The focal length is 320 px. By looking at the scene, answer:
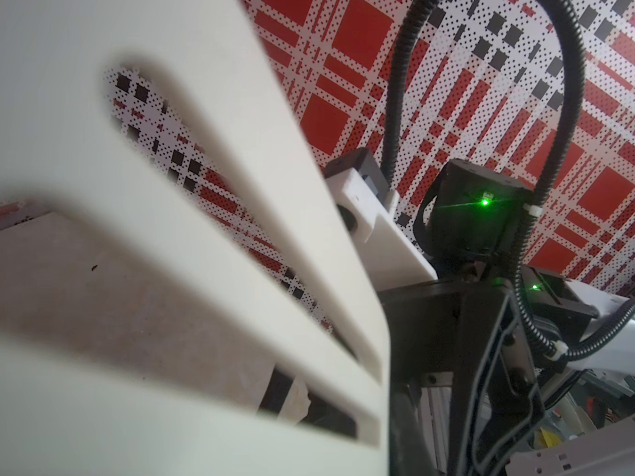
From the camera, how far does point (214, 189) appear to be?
0.613 m

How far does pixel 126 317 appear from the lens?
0.512 m

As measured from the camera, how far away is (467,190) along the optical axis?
200mm

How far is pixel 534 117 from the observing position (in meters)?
0.445

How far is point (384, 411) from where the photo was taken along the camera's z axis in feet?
0.222

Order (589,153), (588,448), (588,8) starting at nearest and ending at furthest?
(588,448)
(588,8)
(589,153)

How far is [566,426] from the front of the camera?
2.232ft

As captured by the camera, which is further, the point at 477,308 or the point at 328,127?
the point at 328,127

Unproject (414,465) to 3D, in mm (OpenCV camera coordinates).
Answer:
(21, 45, 65)

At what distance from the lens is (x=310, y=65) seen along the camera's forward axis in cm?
49.2

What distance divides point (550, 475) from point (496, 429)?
0.942 ft

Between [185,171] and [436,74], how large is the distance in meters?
0.452

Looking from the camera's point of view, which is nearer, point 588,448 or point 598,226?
point 588,448

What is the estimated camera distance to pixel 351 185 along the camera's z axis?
14.9 cm

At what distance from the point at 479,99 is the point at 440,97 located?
2.41 inches

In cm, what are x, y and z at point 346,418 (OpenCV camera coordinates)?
(0.8, 4.4, 8.4)

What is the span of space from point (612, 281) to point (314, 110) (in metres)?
0.617

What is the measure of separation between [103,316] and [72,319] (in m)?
0.031

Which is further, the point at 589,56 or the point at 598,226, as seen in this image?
the point at 598,226

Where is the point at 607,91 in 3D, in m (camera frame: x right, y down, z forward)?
(0.437, -0.208, 0.406)

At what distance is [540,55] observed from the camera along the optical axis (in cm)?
41.4

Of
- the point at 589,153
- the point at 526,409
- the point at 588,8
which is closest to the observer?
the point at 526,409

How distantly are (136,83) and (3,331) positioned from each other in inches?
14.29
